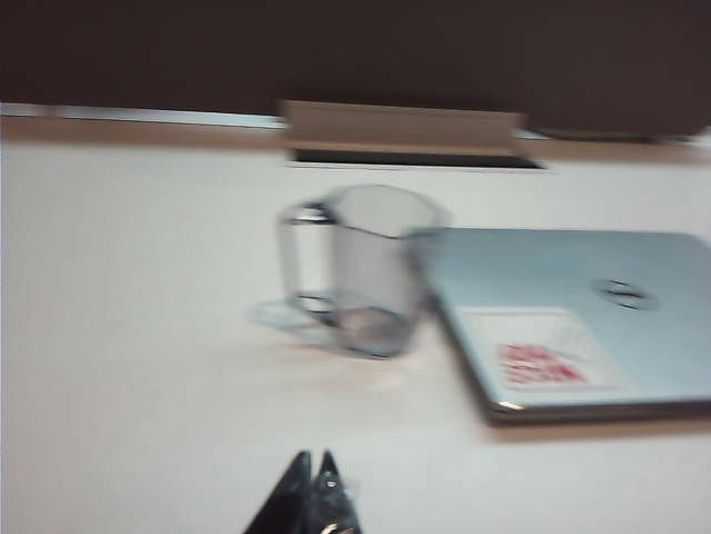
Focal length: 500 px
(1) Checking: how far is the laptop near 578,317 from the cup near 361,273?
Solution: Somewhere around 18.5 centimetres.
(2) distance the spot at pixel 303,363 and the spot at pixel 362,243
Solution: About 9.9 centimetres.
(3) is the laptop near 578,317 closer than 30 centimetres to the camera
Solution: no
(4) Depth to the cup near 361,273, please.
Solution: I'd say 31.7 centimetres.
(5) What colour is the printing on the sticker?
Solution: The printing on the sticker is red.
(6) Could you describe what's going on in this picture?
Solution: A clear mug with a handle stands on a pale tabletop, next to a closed laptop with a sticker on its lid. Dark gripper tips poke in at the bottom, and a brown flap-like panel sits at the back edge of the table. The picture is somewhat blurry.
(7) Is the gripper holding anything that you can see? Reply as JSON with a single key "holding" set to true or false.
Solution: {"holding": false}
